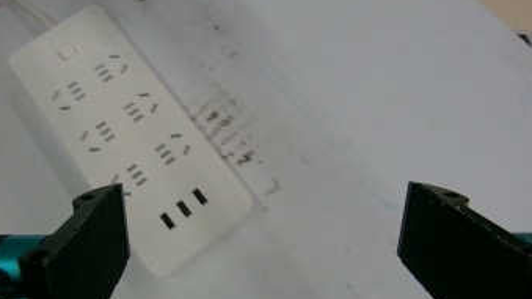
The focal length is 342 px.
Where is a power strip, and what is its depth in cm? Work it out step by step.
Position in the image: (131, 134)
Edges: (82, 170), (176, 103)
Size in the image = √((176 − 82)² + (170 − 103)²) = 115 px
Real size ≈ 8.4 cm
Distance from the camera = focal length × real size / size in the image = 342 × 8.4 / 115 = 25.0 cm
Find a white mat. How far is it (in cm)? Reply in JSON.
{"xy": [364, 87], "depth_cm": 29.0}
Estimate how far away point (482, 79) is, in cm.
29.0
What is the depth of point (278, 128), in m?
0.28
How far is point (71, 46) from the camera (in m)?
0.27
